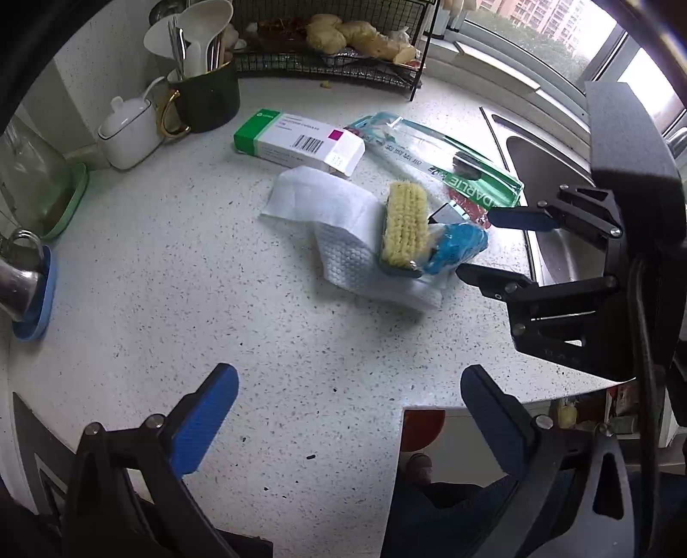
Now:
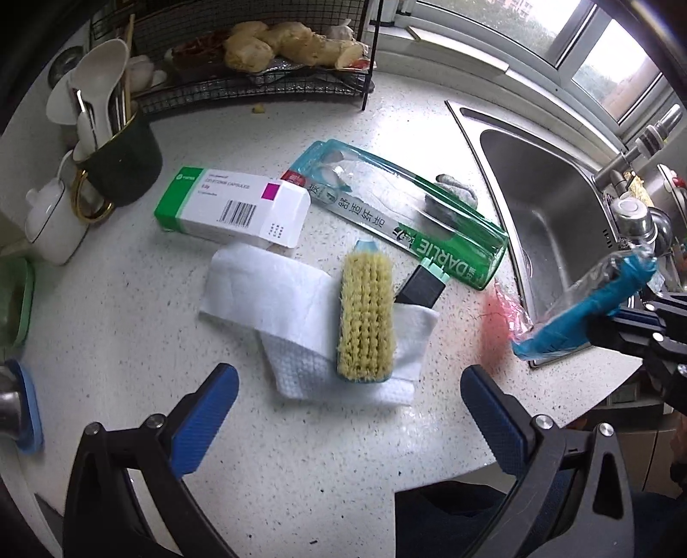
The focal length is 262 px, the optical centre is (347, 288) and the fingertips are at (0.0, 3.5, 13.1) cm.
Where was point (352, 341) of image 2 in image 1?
[395, 232]
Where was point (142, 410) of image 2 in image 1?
[176, 289]
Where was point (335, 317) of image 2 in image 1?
[381, 223]
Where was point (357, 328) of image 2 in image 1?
[400, 224]
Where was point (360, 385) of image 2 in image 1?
[395, 279]
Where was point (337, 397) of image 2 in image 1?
[372, 289]
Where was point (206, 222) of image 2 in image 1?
[280, 146]
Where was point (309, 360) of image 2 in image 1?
[357, 250]
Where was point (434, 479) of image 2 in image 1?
[444, 403]
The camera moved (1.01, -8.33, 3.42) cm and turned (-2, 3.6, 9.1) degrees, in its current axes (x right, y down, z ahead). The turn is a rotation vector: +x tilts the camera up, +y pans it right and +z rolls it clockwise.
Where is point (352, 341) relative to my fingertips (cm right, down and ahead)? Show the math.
In image 1: (395, 232)
Lens distortion: small
Without the rotation = (395, 232) rotated by (2, -3.6, -9.1) degrees = (368, 217)
Parallax in y = 217 - 341 = -124 px
Pixels from centre = 217 - 288 = -71 px
Depth = (focal length * move down - pixels from centre * move ahead) / parallax = (262 * (-8.33) - (-71) * 3.42) / (-124) = (-2182.46 - (-242.82)) / (-124) = -1939.64 / (-124) = 15.6 cm
Right of the camera = (x - centre x) * depth / focal length = (352 - 347) * 15.6 / 262 = 0.3 cm
Down from the camera = (y - centre y) * depth / focal length = (341 - 288) * 15.6 / 262 = 3.2 cm
From the fingertips = (right, down, depth) - fingertips = (0.3, 3.2, 15.6) - (0.0, 3.5, 13.1) = (0.3, -0.3, 2.5) cm
Between the fingers? no
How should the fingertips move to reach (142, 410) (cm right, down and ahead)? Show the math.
In image 1: (176, 289)
Lens distortion: too large to triangulate
Depth: about 15.0 cm
Right of the camera: about -17.0 cm
Down from the camera: about 10.2 cm
From the fingertips = (right, down, depth) - fingertips = (-17.0, 10.2, 15.0) - (0.0, 3.5, 13.1) = (-17.0, 6.7, 1.9) cm
Between the fingers? no
